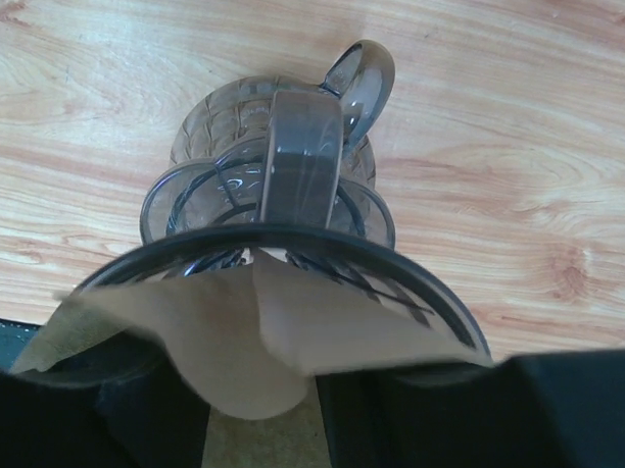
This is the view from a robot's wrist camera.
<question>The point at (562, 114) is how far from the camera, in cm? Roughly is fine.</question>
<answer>Around 25 centimetres.</answer>
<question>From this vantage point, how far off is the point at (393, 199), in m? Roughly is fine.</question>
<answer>Estimated at 0.27 metres.</answer>
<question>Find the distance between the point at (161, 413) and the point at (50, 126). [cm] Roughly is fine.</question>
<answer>Estimated: 22 centimetres.</answer>
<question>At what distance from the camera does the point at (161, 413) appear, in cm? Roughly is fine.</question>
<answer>I'd estimate 7 centimetres.</answer>
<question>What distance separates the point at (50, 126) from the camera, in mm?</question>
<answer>The camera is 233 millimetres from the point at (50, 126).</answer>
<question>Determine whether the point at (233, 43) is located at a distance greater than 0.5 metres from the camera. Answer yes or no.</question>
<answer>no</answer>
